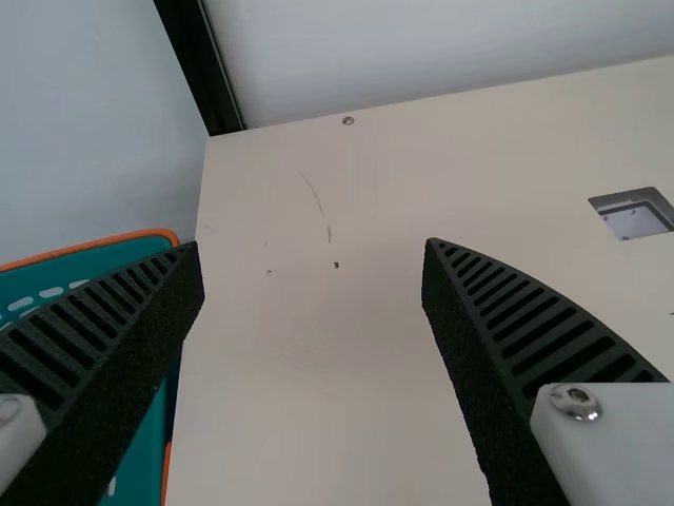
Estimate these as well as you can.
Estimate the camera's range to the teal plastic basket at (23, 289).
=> That's 18.7 inches.
